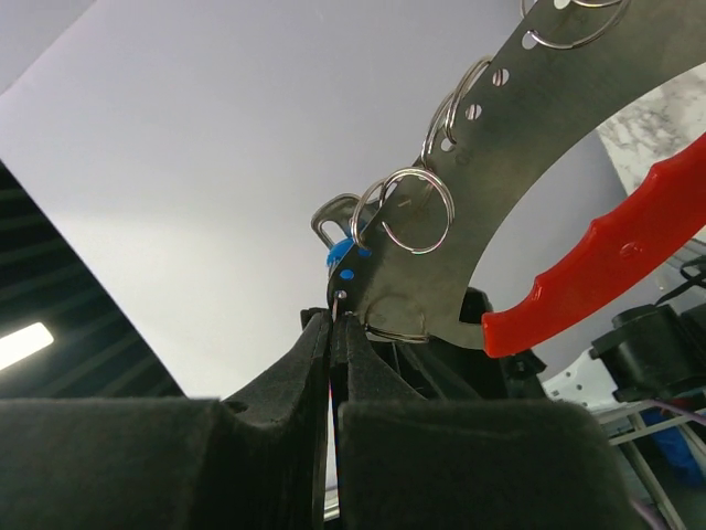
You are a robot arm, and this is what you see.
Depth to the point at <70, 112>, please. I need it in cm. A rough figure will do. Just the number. 77
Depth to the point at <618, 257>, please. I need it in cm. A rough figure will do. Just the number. 14
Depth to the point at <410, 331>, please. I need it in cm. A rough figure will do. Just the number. 17
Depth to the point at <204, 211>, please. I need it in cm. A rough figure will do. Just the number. 79
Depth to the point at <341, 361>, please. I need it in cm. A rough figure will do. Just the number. 10
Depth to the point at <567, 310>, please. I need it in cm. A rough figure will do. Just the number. 15
